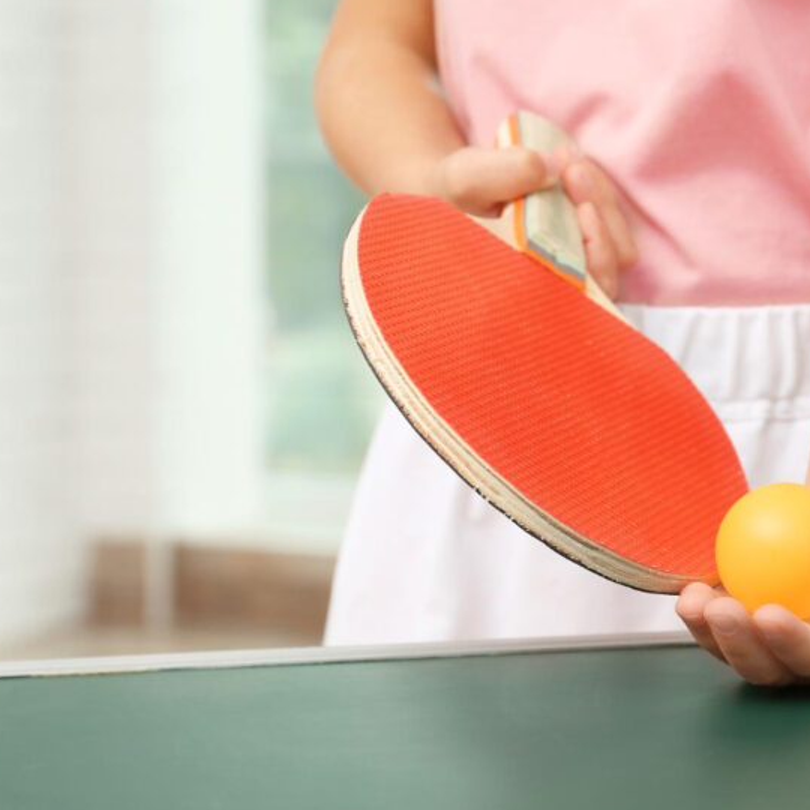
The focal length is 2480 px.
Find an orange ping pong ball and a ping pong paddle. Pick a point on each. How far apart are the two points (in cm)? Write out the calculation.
Orange ping pong ball: at (782, 549), depth ≈ 71.5 cm
Ping pong paddle: at (540, 377), depth ≈ 74.4 cm
Gap in the image plane ≈ 8.7 cm
Depth gap = 74.4 − 71.5 = 2.9 cm
Straight-line distance = √(gap in the image plane² + depth gap²) = √(8.7² + 2.9²) = 9.2 cm
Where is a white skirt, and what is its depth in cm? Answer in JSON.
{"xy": [540, 591], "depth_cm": 89.6}
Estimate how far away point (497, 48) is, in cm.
92.9
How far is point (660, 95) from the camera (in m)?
0.891
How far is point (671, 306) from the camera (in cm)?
91.0
